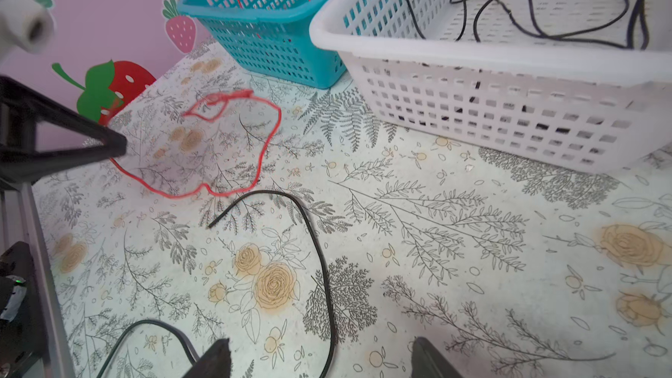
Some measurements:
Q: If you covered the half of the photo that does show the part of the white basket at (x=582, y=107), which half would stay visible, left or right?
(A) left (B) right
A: A
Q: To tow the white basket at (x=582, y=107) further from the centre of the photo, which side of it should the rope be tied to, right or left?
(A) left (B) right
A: B
